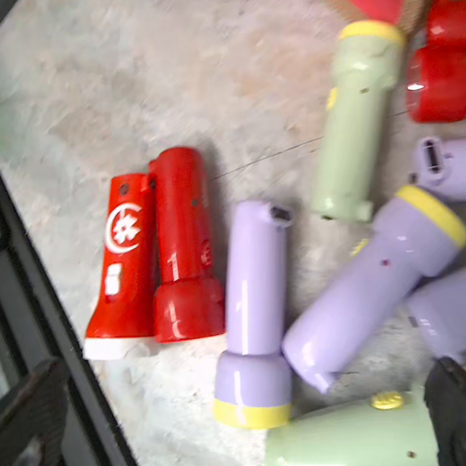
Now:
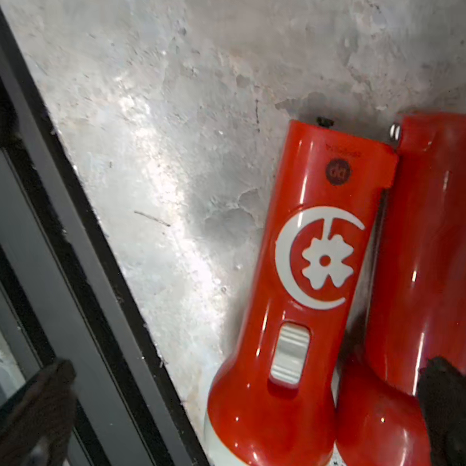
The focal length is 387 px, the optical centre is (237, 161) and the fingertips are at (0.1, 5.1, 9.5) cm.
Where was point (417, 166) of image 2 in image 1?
[159, 177]
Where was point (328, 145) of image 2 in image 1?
[120, 180]
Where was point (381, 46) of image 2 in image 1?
[157, 144]
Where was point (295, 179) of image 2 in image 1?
[110, 200]
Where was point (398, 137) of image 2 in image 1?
[150, 170]
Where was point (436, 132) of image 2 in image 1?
[160, 160]
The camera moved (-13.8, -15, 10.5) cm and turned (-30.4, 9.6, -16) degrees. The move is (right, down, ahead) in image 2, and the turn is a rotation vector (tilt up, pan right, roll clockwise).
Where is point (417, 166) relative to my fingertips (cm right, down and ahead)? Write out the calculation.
Match in image 1: (159, 177)
Lens distortion: small
Corrected for the turn = (159, 177) rotated by (30.4, -9.6, 16) degrees = (101, -88)
Parallax in x = 101 − 417 = -316 px
Pixels from centre = 101 − 237 = -136 px
Depth = (focal length × move right − pixels from centre × move ahead) / parallax = (387 × (-13.8) − (-136) × 10.5) / (-316) = (-5340.6 − (-1428)) / (-316) = -3912.6 / (-316) = 12.4 cm
Right of the camera = (x − centre x) × depth / focal length = (417 − 237) × 12.4 / 387 = 5.8 cm
Down from the camera = (y − centre y) × depth / focal length = (166 − 161) × 12.4 / 387 = 0.2 cm
Offset = (right, down, depth) − fingertips = (5.8, 0.2, 12.4) − (0.1, 5.1, 9.5) = (5.7, -4.9, 2.9) cm
Between the fingers? no
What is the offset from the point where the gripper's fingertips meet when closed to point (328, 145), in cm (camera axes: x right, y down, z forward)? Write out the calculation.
Match in image 1: (120, 180)
Lens distortion: small
Corrected for the turn = (120, 180) rotated by (30.4, -9.6, 16) degrees = (51, -101)
Parallax in x = 51 − 328 = -277 px
Pixels from centre = 51 − 237 = -186 px
Depth = (focal length × move right − pixels from centre × move ahead) / parallax = (387 × (-13.8) − (-186) × 10.5) / (-277) = (-5340.6 − (-1953)) / (-277) = -3387.6 / (-277) = 12.2 cm
Right of the camera = (x − centre x) × depth / focal length = (328 − 237) × 12.2 / 387 = 2.9 cm
Down from the camera = (y − centre y) × depth / focal length = (145 − 161) × 12.2 / 387 = -0.5 cm
Offset = (right, down, depth) − fingertips = (2.9, -0.5, 12.2) − (0.1, 5.1, 9.5) = (2.8, -5.6, 2.7) cm
Between the fingers? no
